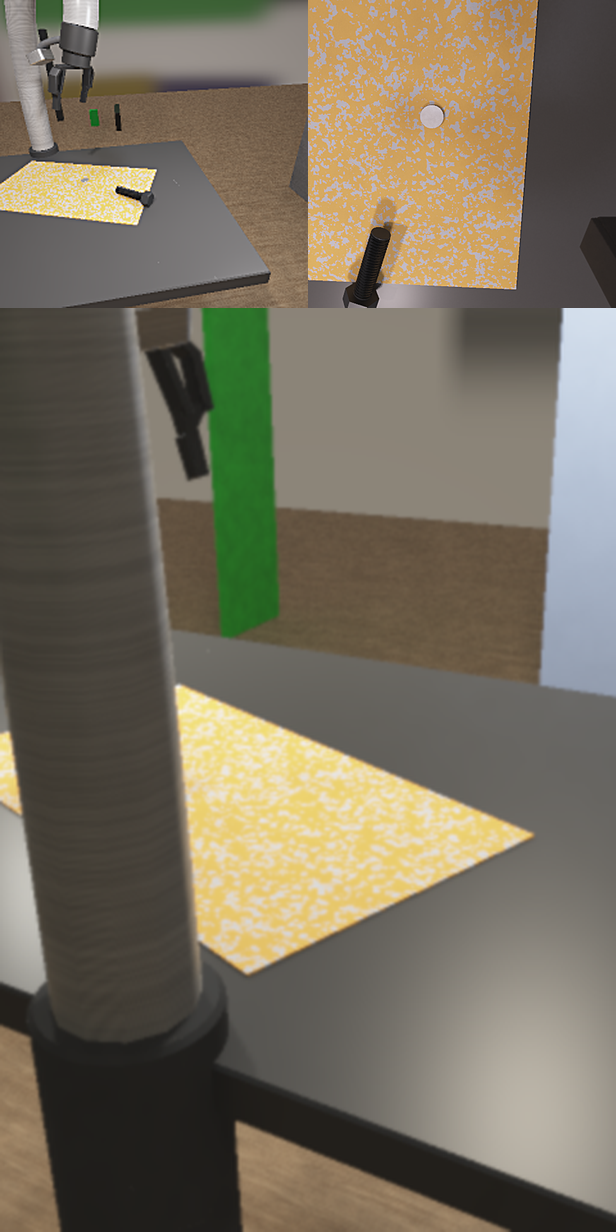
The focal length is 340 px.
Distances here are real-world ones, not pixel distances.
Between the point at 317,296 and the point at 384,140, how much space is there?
0.646 ft

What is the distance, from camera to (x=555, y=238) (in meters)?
0.334

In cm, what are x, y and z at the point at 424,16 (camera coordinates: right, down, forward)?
(-3.0, -11.0, 26.8)

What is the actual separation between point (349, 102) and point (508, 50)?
0.141 meters

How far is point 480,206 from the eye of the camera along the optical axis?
32.1 cm

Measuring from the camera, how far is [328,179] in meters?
0.309

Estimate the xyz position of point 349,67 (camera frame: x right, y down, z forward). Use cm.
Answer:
(-9.5, -7.4, 27.8)

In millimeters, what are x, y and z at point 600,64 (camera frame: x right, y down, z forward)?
(109, -71, 285)

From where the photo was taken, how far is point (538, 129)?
0.300m

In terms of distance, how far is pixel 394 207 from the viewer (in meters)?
0.320

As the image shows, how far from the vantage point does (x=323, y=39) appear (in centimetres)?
27.0

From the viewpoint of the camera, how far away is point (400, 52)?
27.6 centimetres

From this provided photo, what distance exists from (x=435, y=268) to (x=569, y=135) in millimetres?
181

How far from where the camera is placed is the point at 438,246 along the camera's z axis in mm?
334

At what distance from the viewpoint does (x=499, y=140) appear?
0.987 ft
